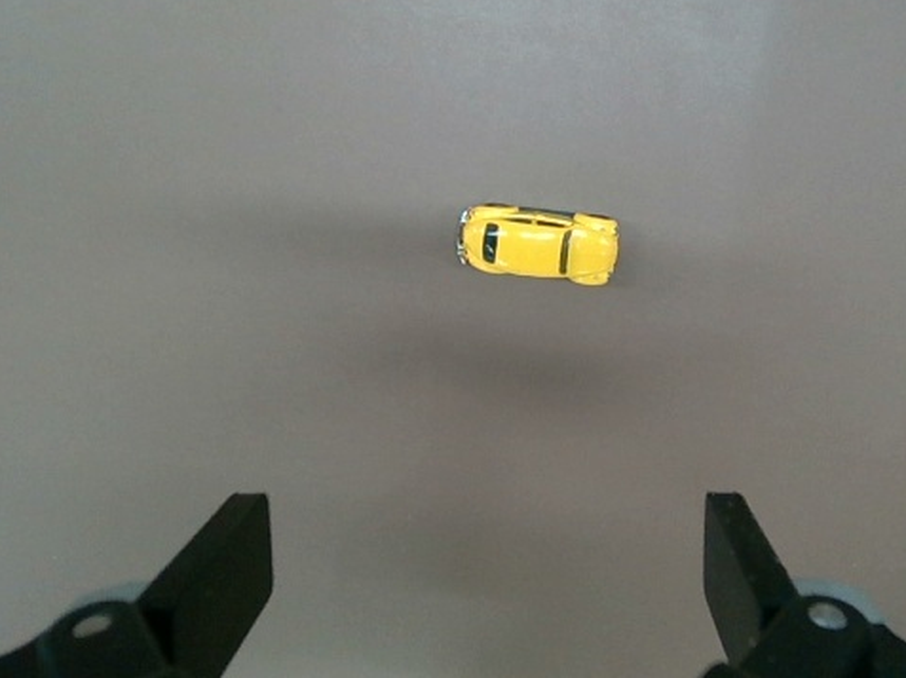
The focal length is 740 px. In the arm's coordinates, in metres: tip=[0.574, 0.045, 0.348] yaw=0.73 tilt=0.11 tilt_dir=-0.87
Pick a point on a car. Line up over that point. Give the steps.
Car: pixel (502, 236)
Where the gripper would land: (521, 228)
Offset right in the image ≈ -0.013 m
Offset up in the image ≈ -0.006 m
Image right, in the arm's axes = (cos(yaw), sin(yaw)) = (cos(0.73), sin(0.73)) = (0.745, 0.667)
Image up, in the arm's axes = (-sin(yaw), cos(yaw)) = (-0.667, 0.745)
Move = offset right * image right + offset up * image up = -0.013 * (0.745, 0.667) + (-0.006) * (-0.667, 0.745) = (-0.006, -0.013) m
Target = tip + move = (0.574, 0.045) + (-0.006, -0.013) = (0.568, 0.032) m
Length of the move = sqrt((-0.006)^2 + (-0.013)^2) = 0.014 m
Lined up already (within 0.02 m)? 0.014 < 0.02, so yes
